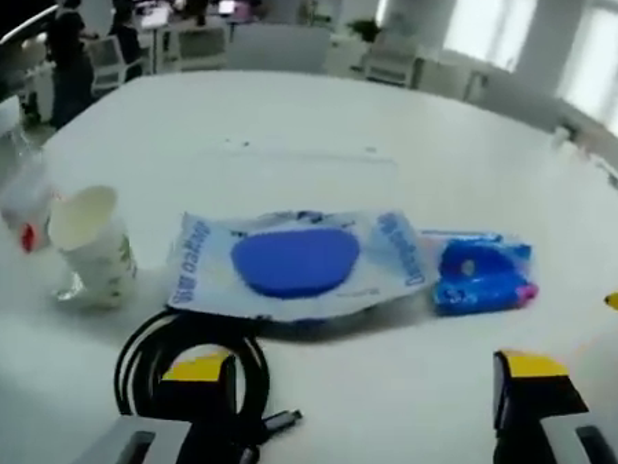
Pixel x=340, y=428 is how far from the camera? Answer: approximately 0.159 metres
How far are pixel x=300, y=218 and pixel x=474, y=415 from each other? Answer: approximately 0.238 metres
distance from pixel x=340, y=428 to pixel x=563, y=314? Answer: approximately 0.280 metres
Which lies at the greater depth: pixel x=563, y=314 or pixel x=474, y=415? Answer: pixel x=563, y=314
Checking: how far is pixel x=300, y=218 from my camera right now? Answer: approximately 0.294 metres
